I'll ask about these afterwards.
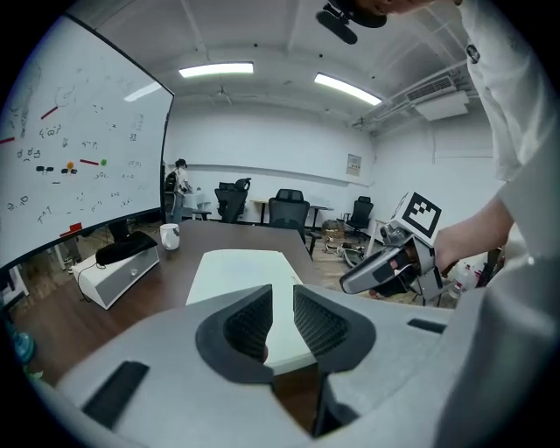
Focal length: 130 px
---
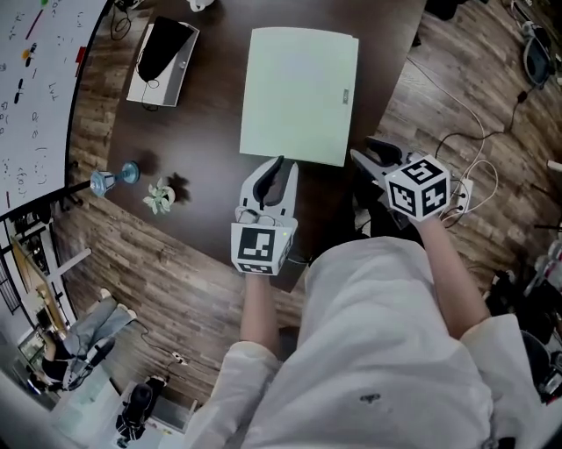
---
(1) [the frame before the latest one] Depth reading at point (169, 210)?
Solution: 2.10 m
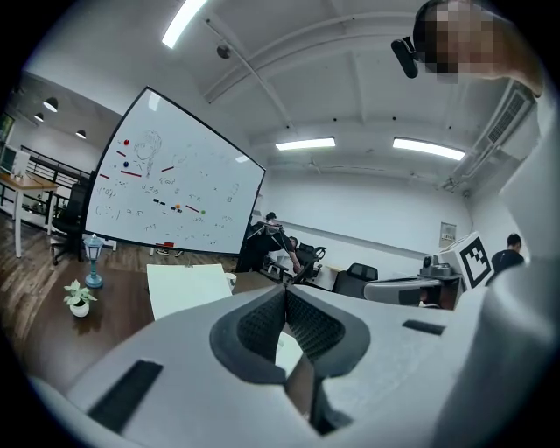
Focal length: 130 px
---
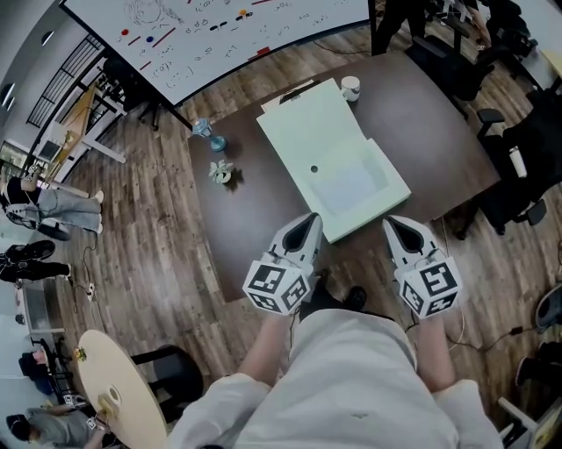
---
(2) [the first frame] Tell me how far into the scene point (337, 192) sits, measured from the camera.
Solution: 3.38 m
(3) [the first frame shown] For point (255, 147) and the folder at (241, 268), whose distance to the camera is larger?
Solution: Point (255, 147)
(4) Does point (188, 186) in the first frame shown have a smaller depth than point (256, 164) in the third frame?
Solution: No
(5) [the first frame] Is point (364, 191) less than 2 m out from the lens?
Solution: No
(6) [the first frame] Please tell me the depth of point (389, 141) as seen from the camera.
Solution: 2.57 m
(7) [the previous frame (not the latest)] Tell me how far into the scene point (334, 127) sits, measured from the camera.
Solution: 2.21 m
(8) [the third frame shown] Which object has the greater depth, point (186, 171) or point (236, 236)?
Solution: Point (236, 236)
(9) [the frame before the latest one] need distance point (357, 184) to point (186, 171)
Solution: 3.42 m
